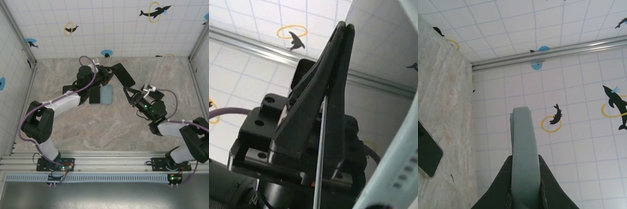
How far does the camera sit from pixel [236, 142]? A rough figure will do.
0.19 m
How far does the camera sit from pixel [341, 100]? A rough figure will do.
0.17 m
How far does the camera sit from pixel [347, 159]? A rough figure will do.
0.17 m
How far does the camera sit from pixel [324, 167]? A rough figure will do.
0.17 m
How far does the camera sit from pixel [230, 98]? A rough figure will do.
0.86 m
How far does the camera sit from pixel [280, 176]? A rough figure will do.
0.18 m
